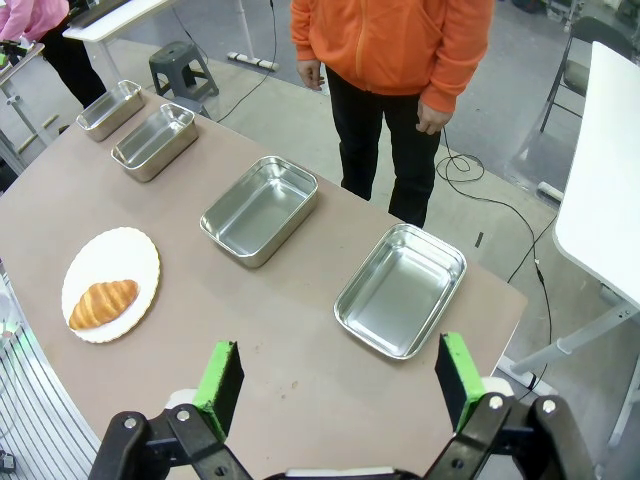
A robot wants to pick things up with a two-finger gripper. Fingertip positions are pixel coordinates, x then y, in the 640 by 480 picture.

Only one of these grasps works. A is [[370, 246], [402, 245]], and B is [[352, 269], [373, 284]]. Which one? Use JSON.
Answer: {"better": "B", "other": "off_balance"}

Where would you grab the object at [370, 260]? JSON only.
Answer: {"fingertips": [[375, 236], [389, 264]]}

